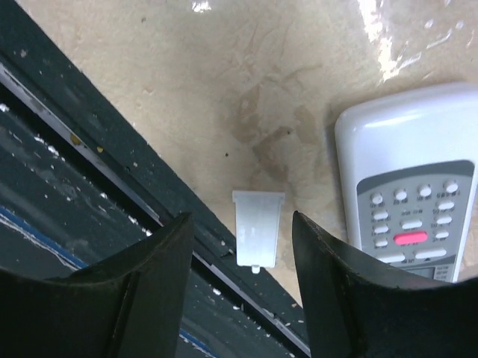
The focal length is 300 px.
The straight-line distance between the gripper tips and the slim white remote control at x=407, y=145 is 3.2 inches.
